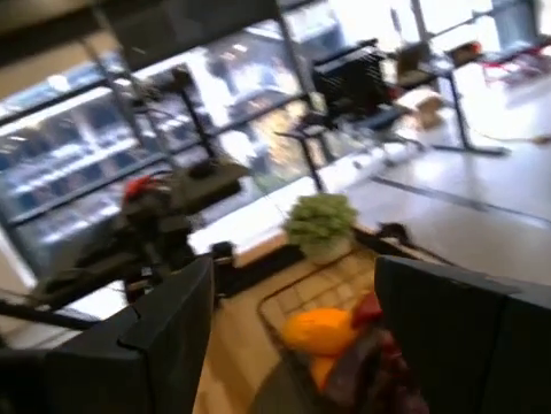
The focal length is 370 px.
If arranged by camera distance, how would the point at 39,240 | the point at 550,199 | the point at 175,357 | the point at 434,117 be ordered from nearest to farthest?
the point at 175,357 → the point at 550,199 → the point at 39,240 → the point at 434,117

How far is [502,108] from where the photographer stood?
380.3 centimetres

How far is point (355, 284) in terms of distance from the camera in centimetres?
67.1

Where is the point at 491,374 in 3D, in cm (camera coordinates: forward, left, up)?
(6.3, -3.6, -2.8)

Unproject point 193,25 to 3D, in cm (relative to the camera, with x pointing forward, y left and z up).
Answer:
(334.3, 74.7, 163.8)

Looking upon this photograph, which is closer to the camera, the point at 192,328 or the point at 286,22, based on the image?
the point at 192,328

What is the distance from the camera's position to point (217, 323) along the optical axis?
0.718 metres

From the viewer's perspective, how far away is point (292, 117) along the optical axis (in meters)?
3.793

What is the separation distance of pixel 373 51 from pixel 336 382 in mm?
2418

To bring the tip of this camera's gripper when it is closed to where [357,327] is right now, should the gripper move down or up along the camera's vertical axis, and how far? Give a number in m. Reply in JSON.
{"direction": "down", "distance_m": 0.120}

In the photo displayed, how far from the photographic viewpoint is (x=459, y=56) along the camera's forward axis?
8.939 feet

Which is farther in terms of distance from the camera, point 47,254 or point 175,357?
point 47,254

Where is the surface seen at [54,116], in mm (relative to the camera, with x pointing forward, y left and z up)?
(3227, 1967, 802)

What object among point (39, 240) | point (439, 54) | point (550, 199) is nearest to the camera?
point (550, 199)

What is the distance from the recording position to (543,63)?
4095mm

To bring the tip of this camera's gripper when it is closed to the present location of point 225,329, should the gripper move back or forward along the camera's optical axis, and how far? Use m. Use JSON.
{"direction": "forward", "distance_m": 0.577}

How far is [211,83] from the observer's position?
11.574ft

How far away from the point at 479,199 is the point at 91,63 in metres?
3.249

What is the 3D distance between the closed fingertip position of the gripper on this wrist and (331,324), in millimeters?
372

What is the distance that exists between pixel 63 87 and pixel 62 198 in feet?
3.261

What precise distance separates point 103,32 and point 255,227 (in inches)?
84.34

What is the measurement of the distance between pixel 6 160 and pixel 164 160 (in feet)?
4.490

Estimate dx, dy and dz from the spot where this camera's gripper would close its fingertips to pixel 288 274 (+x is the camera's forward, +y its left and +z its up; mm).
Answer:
(678, -20, -122)

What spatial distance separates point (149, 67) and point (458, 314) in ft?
12.085

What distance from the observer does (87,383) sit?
0.134ft

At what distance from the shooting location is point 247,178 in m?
1.165

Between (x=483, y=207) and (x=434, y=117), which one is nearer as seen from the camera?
(x=483, y=207)
